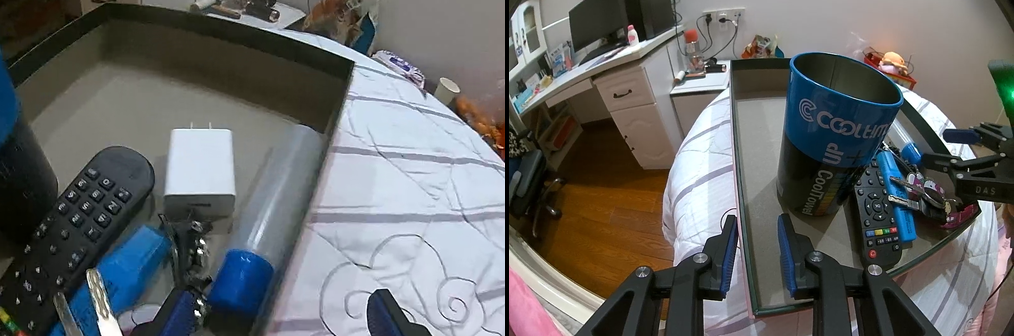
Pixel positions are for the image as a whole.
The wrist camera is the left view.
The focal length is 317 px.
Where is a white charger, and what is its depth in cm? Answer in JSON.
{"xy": [201, 167], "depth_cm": 16.7}
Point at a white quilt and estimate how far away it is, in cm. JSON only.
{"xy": [427, 222], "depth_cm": 21.0}
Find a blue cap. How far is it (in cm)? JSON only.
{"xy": [243, 282], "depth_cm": 14.0}
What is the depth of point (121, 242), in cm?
15.3
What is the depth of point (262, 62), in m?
0.221
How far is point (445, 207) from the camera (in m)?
0.223
